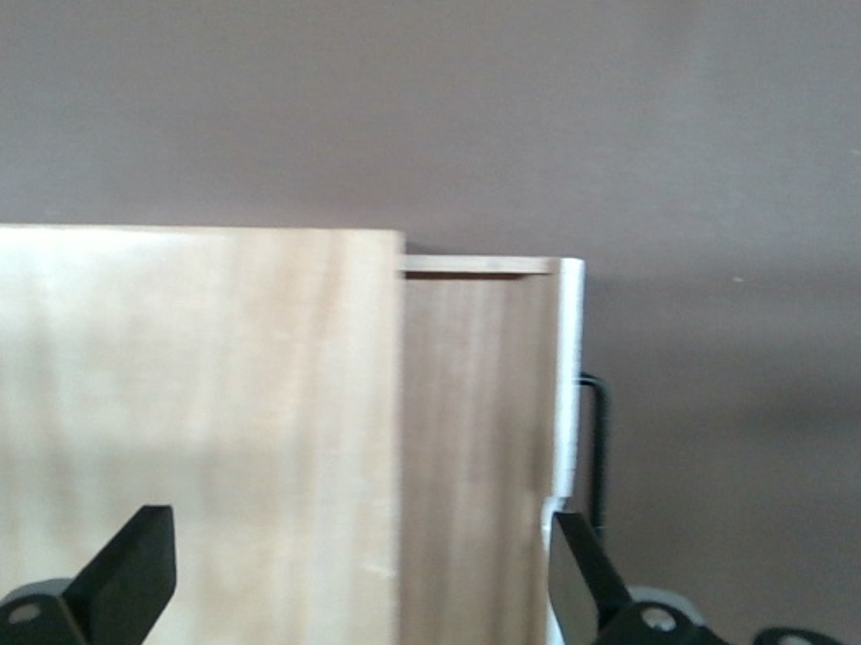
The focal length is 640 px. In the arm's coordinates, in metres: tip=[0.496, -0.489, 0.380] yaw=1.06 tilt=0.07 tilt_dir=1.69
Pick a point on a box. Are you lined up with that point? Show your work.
Box: pixel (150, 433)
Spot straight below the gripper: (366, 407)
Error right in the picture ≈ -0.115 m
Error up in the picture ≈ -0.011 m
Picture right, in the arm's axes = (cos(yaw), sin(yaw)) = (cos(1.06), sin(1.06)) = (0.489, 0.872)
Picture up, in the arm's axes = (-sin(yaw), cos(yaw)) = (-0.872, 0.489)
Move = error right × picture right + error up × picture up = -0.115 × (0.489, 0.872) + (-0.011) × (-0.872, 0.489) = (-0.047, -0.106) m
New position = tip + move = (0.496, -0.489) + (-0.047, -0.106) = (0.449, -0.595) m
Distance to move = √((-0.047)² + (-0.106)²) = 0.116 m
Lined up (within 0.02 m)? 0.116 ≥ 0.02, so no
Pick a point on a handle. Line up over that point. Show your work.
Handle: pixel (598, 433)
Spot straight below the gripper: (366, 407)
Error right in the picture ≈ 0.202 m
Error up in the picture ≈ -0.072 m
Picture right, in the arm's axes = (cos(yaw), sin(yaw)) = (cos(1.06), sin(1.06)) = (0.489, 0.872)
Picture up, in the arm's axes = (-sin(yaw), cos(yaw)) = (-0.872, 0.489)
Move = error right × picture right + error up × picture up = 0.202 × (0.489, 0.872) + (-0.072) × (-0.872, 0.489) = (0.162, 0.141) m
New position = tip + move = (0.496, -0.489) + (0.162, 0.141) = (0.658, -0.348) m
Distance to move = √(0.162² + 0.141²) = 0.215 m
Lined up before the move (within 0.02 m)? 0.215 ≥ 0.02, so no
